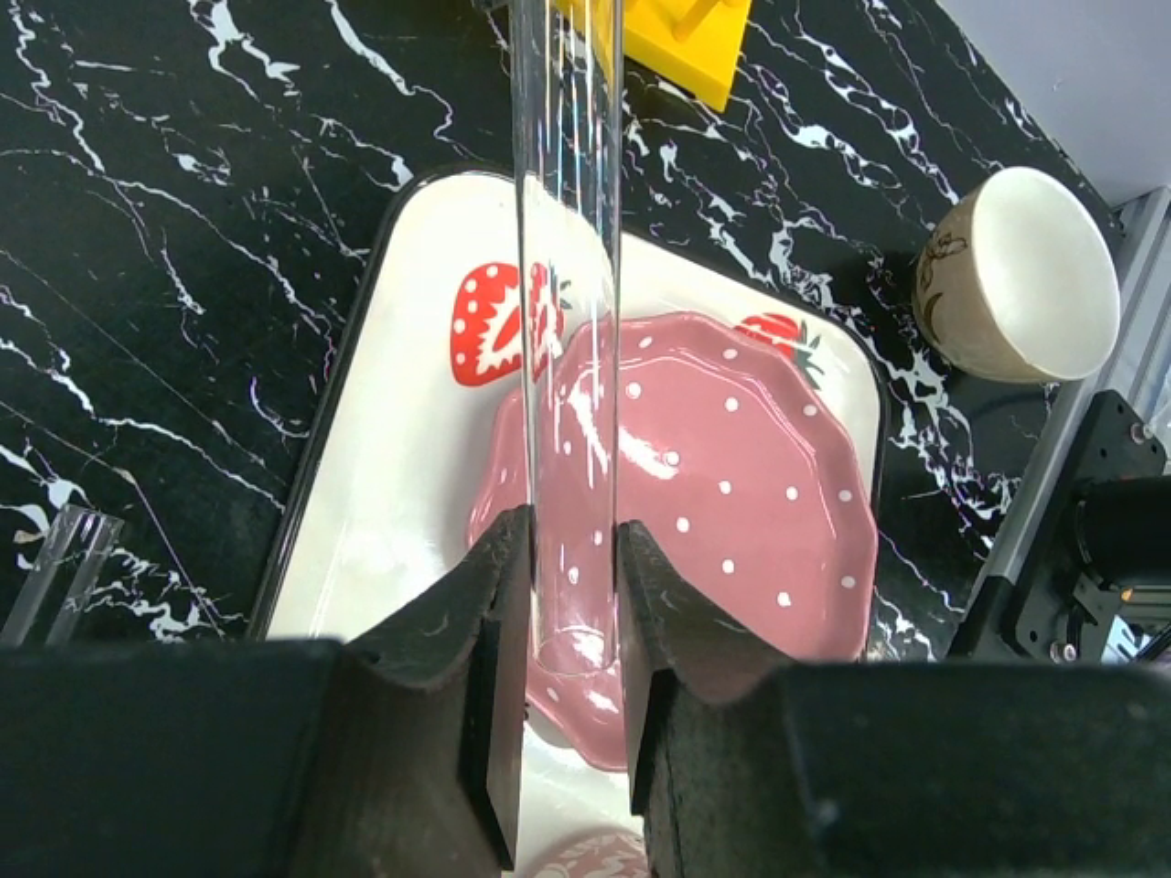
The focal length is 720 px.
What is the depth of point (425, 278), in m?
0.292
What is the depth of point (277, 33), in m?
0.294
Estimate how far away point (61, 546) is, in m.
0.234
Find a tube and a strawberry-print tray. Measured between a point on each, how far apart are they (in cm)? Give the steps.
Tube: at (568, 44), depth ≈ 11.3 cm
Strawberry-print tray: at (396, 456), depth ≈ 27.8 cm
Gap in the image plane ≈ 9.9 cm
Depth gap = 27.8 − 11.3 = 16.5 cm
Distance = √(gap in the image plane² + depth gap²) = √(9.9² + 16.5²) = 19.2 cm
